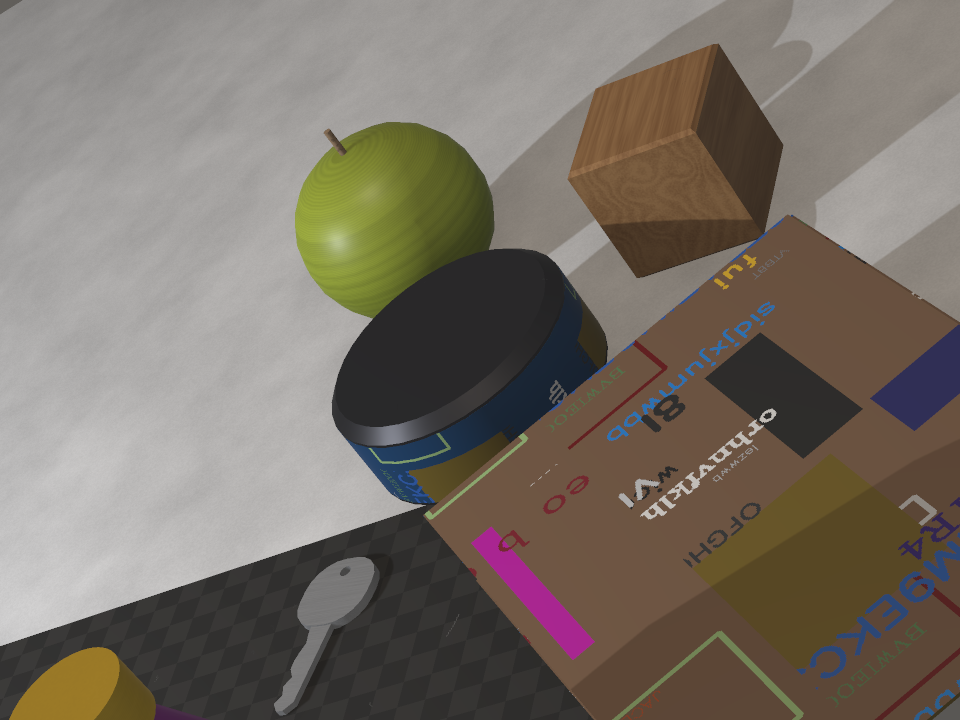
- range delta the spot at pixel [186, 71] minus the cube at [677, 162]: 384 millimetres
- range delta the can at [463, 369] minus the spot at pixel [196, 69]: -396 millimetres
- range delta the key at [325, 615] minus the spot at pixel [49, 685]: 224 millimetres
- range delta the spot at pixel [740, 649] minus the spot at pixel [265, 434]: -271 millimetres
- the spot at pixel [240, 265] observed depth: 995 millimetres
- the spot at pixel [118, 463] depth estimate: 932 millimetres
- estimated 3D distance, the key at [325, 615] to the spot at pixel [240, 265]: 250 millimetres
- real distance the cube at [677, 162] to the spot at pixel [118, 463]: 259 millimetres
